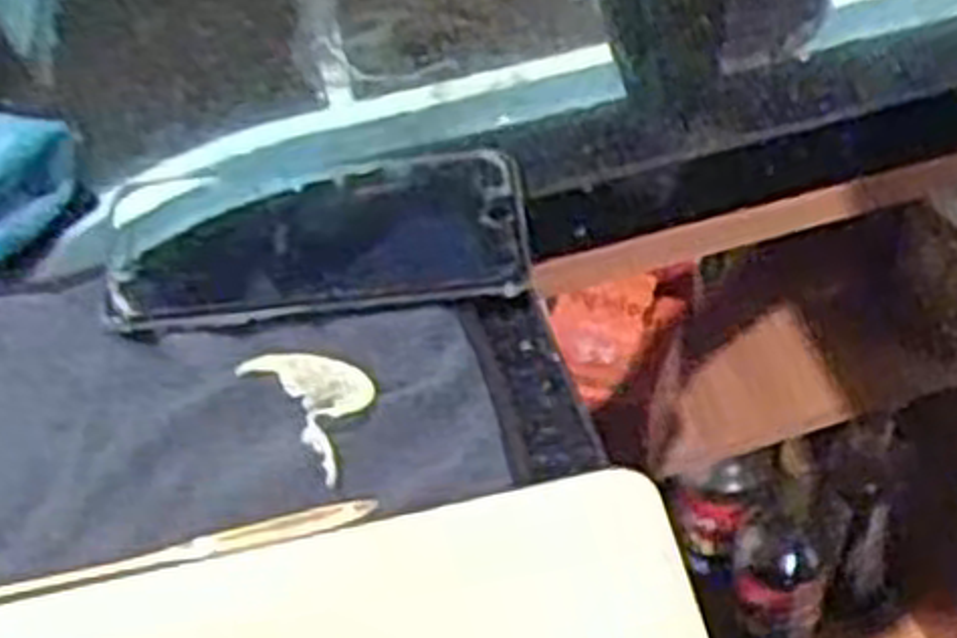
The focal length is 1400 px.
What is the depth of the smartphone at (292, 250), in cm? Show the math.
Edge pixels: (106, 275), (528, 228)
True size across the line of sight ≈ 15.8 cm
Size in pixels = √((528 - 106)² + (275 - 228)²) = 425 px
Distance from the camera = focal length × true size / size in pixels = 1400 × 15.8 / 425 = 52.0 cm
